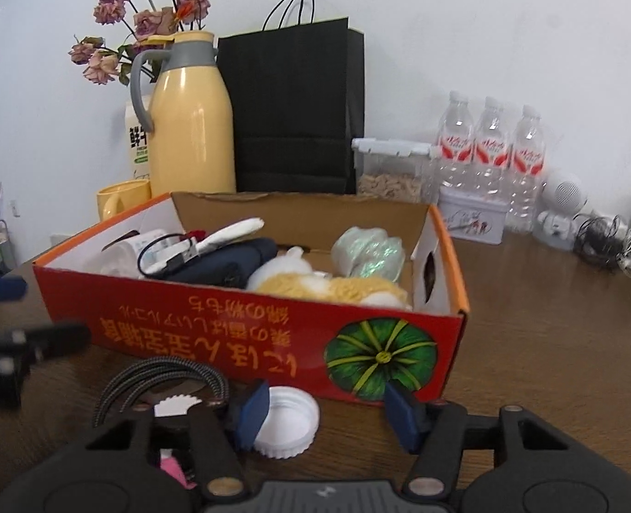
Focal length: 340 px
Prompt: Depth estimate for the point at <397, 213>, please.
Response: 0.358 meters

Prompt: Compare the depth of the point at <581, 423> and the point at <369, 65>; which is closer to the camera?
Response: the point at <581, 423>

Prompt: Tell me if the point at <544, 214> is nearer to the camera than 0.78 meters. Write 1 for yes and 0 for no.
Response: 1

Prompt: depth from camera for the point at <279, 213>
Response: 0.389 meters

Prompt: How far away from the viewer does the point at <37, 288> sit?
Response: 0.334 meters

